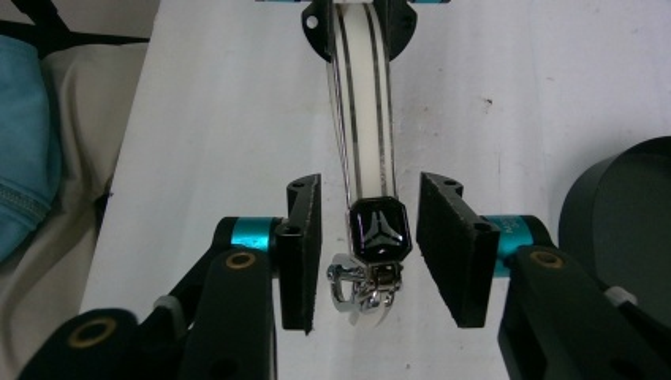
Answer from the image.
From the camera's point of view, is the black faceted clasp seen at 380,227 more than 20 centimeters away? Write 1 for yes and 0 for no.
0
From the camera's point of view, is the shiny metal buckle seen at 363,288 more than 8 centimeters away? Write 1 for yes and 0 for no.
1
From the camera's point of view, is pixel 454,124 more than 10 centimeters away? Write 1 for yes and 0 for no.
1
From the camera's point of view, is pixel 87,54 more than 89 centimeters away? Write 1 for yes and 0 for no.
0
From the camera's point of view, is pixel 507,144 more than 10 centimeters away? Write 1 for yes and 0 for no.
1
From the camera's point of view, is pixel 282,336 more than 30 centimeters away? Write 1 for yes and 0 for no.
0
